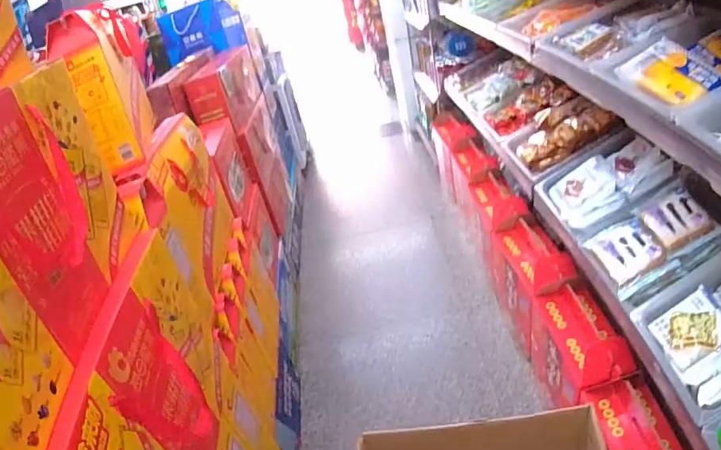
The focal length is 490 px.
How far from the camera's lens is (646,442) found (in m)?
0.69

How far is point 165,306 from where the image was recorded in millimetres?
661

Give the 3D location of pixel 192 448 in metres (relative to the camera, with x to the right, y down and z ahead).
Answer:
(-0.245, 0.307, 0.611)

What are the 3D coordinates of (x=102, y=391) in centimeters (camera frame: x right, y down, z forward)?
(-28.5, 17.0, 45.6)

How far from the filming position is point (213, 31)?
1.88 meters

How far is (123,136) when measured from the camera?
2.636 ft

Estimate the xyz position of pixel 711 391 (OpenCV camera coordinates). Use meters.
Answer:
(0.493, 0.219, 0.527)

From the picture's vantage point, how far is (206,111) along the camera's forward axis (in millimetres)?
1499

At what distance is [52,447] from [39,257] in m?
0.20

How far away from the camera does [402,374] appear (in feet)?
4.47

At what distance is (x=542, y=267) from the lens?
3.624 ft

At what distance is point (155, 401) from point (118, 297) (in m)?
0.14

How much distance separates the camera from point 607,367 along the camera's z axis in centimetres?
80.9

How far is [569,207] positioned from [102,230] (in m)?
0.88

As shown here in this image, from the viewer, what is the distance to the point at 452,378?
4.248ft
